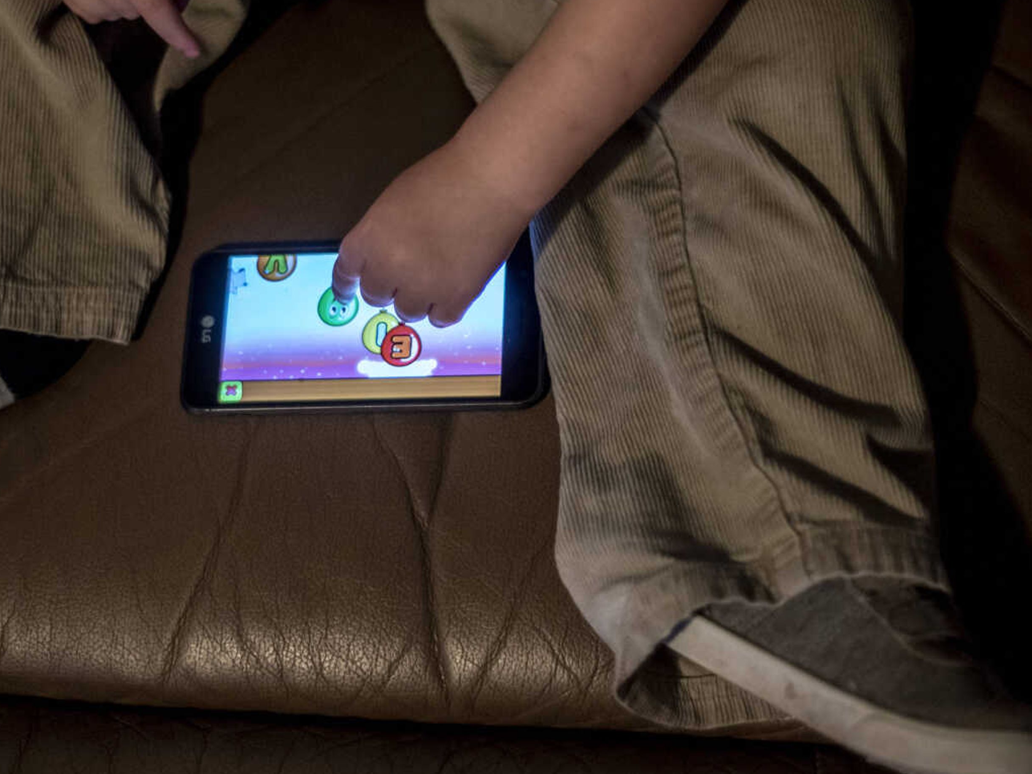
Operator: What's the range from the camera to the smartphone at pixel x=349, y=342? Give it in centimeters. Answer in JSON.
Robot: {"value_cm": 63.3}
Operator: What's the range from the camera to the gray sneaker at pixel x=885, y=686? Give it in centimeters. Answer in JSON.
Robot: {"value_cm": 50.4}
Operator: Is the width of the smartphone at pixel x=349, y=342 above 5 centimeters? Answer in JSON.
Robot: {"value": true}
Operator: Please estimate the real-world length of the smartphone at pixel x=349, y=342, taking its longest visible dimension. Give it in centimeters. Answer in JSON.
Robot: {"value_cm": 14.7}
